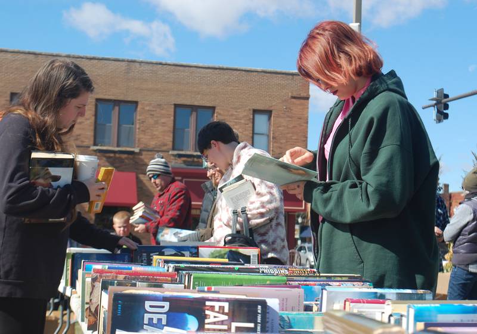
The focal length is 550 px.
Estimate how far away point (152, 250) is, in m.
3.026
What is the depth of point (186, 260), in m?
2.334
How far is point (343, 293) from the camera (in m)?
1.506
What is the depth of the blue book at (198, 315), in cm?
124.1
